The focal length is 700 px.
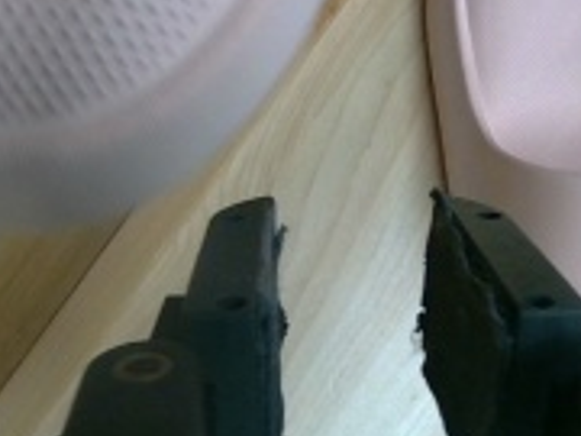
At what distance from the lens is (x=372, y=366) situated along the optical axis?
0.30 meters

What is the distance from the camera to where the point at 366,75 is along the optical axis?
32.2 cm

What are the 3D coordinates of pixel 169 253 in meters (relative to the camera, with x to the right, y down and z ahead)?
(-0.051, 0.015, 0.299)

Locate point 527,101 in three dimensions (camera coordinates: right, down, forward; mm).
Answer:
(102, -49, 302)

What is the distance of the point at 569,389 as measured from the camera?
80mm

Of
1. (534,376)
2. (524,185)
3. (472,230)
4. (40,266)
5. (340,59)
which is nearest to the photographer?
(534,376)

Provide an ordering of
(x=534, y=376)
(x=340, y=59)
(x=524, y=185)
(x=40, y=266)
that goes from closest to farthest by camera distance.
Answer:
(x=534, y=376), (x=524, y=185), (x=40, y=266), (x=340, y=59)

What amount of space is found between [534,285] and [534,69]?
0.24 meters

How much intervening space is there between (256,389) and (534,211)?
8.00 inches

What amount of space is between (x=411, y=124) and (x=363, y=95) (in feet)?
0.08

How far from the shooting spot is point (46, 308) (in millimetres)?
290

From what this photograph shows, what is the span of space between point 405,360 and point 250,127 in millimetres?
123

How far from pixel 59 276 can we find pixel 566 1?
0.810 ft

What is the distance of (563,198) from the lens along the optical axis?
0.838ft

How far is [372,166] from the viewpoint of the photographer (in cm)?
31.6

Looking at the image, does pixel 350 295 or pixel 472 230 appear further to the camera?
pixel 350 295

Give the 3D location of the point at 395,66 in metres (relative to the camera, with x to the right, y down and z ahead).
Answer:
(0.048, -0.068, 0.324)

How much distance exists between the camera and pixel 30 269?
291 millimetres

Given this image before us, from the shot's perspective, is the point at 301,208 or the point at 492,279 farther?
the point at 301,208

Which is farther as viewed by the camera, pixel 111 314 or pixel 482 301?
pixel 111 314

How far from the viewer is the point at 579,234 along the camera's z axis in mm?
255

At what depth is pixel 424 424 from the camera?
300 mm
